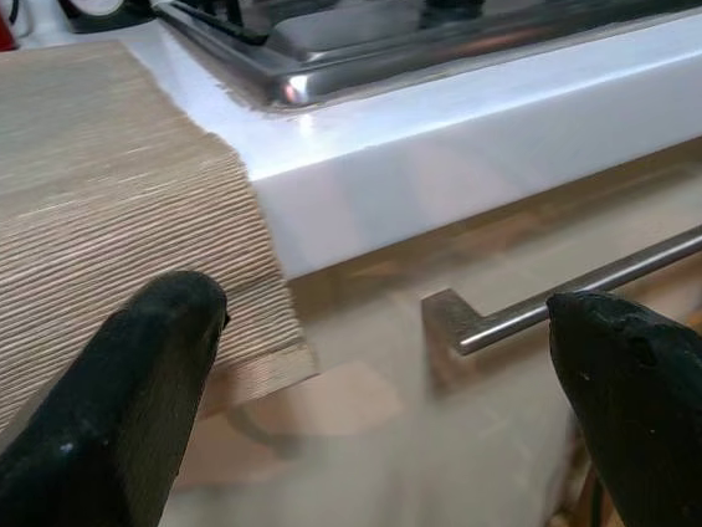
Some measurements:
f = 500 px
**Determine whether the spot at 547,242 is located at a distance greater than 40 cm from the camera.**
No.

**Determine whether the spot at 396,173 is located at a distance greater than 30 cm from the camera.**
No.

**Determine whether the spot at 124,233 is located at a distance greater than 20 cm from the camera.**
No.

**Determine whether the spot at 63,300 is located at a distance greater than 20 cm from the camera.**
No.

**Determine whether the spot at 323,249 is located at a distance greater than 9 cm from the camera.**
Yes.

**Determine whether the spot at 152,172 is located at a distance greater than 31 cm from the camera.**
No.

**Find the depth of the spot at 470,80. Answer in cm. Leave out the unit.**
19

